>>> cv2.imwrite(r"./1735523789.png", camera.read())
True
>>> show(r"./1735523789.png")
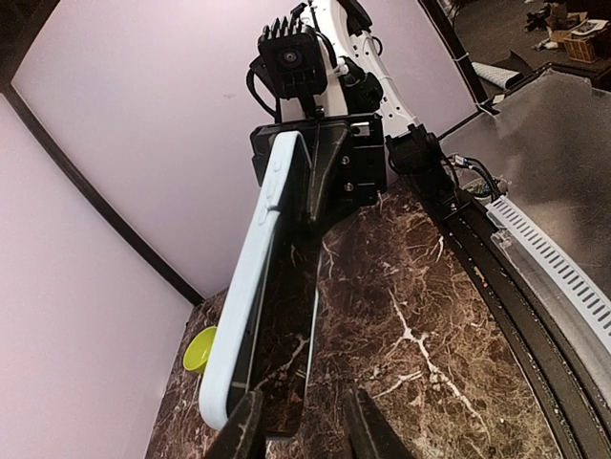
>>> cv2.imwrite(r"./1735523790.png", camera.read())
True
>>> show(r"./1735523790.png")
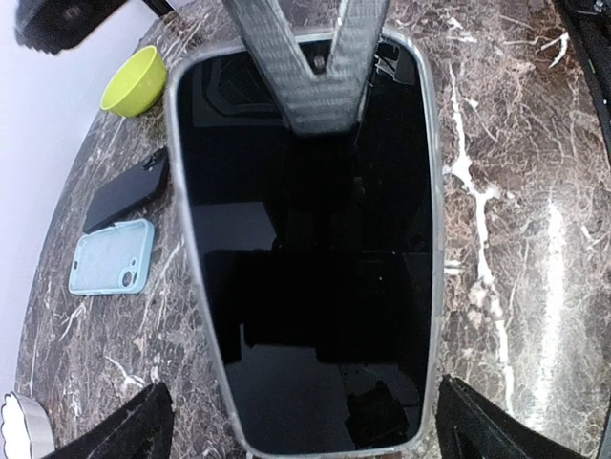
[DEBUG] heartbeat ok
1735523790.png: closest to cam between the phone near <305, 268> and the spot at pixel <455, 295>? The phone near <305, 268>.
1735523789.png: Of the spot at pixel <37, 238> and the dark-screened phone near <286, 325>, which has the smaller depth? The dark-screened phone near <286, 325>.
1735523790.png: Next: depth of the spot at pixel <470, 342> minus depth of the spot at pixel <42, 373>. -17.4 centimetres.
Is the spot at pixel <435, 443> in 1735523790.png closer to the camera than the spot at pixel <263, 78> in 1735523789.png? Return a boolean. True
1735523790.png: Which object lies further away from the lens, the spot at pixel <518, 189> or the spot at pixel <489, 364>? The spot at pixel <518, 189>.
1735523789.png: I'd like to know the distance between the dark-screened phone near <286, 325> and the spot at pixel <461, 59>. 78.5 centimetres.
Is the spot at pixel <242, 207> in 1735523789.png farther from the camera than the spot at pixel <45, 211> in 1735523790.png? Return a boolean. True
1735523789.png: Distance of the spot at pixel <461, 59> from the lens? 64.2 centimetres.
